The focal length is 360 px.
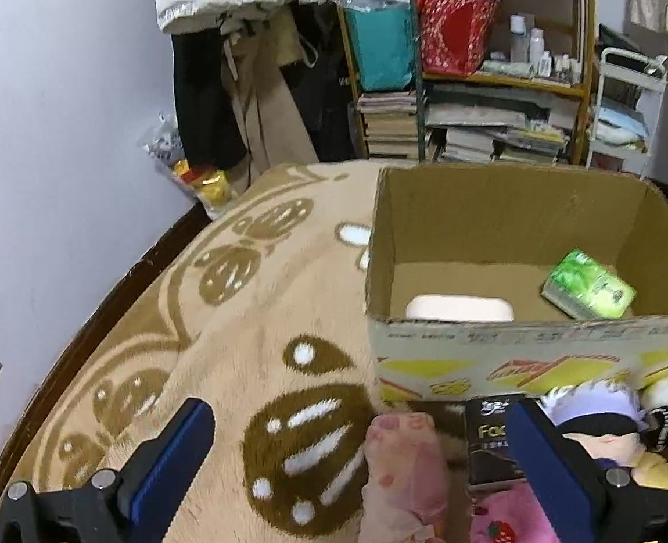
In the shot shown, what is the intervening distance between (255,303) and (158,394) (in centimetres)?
13.8

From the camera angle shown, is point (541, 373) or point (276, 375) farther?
point (276, 375)

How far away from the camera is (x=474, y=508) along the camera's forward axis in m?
0.166

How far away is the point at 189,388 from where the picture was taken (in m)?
0.292

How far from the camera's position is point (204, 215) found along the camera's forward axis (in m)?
1.309

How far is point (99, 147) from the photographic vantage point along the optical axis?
0.881 m

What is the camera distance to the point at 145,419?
0.275 meters

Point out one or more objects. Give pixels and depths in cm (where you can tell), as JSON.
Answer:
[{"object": "pink wrapped tissue pack", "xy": [405, 508], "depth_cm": 17.8}, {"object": "open cardboard box", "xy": [539, 347], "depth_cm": 17.2}, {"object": "pale pink soft block", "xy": [459, 308], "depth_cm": 22.8}, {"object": "green tissue pack", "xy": [588, 285], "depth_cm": 24.3}, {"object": "purple wall", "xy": [17, 153]}, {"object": "brown-patterned beige blanket", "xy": [261, 361], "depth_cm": 29.9}]

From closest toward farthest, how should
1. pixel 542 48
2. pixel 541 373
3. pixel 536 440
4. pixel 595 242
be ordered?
1. pixel 536 440
2. pixel 541 373
3. pixel 595 242
4. pixel 542 48

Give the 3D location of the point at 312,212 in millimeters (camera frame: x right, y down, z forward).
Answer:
(-28, -76, 459)

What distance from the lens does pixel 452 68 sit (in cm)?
83.5

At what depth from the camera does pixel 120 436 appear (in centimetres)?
26.4

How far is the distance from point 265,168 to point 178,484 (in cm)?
114.8

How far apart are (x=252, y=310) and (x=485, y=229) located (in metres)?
0.228

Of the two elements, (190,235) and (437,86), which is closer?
(437,86)

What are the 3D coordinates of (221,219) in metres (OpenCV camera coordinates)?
(-0.173, -0.081, 0.529)

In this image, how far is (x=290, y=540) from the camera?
19.5cm

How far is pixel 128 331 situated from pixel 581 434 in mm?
462
